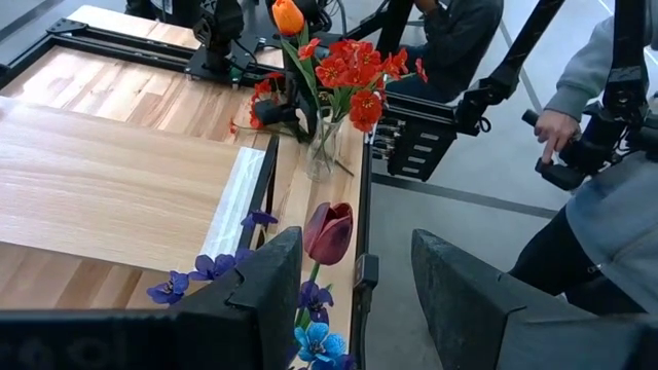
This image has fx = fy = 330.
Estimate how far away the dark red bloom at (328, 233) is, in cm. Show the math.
Actual size ≈ 4.4 cm
Opposite edges: (328, 202), (328, 264)
Apparent size = 264 - 202 = 62 px
Distance = focal length * actual size / apparent size = 330 * 4.4 / 62 = 23.4 cm
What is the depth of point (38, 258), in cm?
47.0
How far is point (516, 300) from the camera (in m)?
0.063
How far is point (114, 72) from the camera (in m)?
0.728
